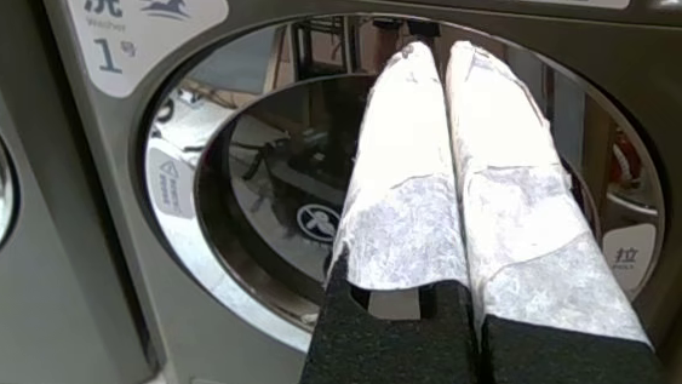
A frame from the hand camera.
depth of point [291, 13]: 0.635 m.
point [301, 216] camera distance: 0.847 m.
which nearer point [263, 332] or point [304, 115]: Point [304, 115].
3D dist point [63, 299] to point [304, 115]: 0.555 m.
true distance point [301, 216] to point [263, 332]: 0.249 m.
